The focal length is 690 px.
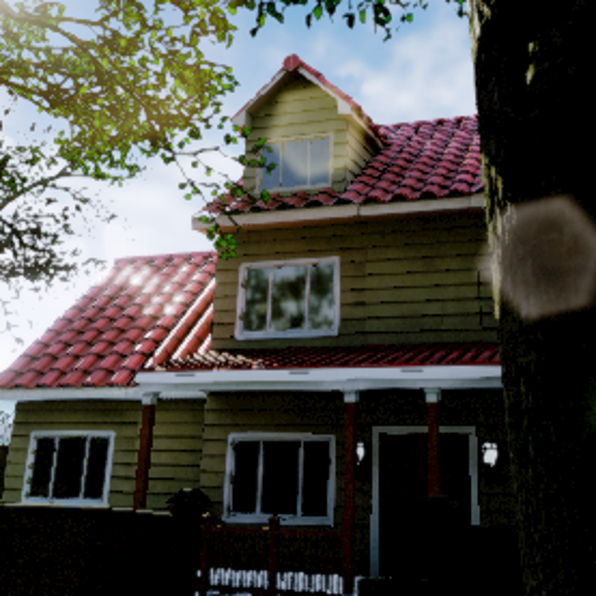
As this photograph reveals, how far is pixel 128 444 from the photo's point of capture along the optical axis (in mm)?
14841

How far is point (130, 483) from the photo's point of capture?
14.7 m

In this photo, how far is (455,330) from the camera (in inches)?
450

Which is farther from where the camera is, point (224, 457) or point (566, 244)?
point (224, 457)

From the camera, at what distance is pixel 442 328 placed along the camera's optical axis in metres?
11.5

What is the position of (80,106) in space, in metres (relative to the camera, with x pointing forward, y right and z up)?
(16.14, -4.81, 4.44)

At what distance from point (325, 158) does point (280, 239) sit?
176 cm

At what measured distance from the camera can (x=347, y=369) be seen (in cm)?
1000

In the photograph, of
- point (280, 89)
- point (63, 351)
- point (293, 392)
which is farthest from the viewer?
point (63, 351)

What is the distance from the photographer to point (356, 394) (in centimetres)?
1012

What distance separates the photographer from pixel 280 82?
1336 cm

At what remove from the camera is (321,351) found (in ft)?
38.7

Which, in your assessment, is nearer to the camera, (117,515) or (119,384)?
(117,515)

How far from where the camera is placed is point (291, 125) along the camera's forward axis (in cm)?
1330

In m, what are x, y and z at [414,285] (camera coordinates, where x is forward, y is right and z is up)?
(11.82, 2.04, 0.27)

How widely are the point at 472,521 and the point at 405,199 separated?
5.21 m

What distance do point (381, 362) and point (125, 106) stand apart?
979 centimetres

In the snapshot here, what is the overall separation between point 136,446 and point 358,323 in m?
5.35

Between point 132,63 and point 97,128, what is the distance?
4.81 metres

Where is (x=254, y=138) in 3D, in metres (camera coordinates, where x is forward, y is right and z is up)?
(13.59, -0.80, 3.20)

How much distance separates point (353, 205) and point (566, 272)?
942cm

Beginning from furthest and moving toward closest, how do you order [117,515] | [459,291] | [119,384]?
[119,384] → [459,291] → [117,515]

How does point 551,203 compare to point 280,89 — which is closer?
point 551,203
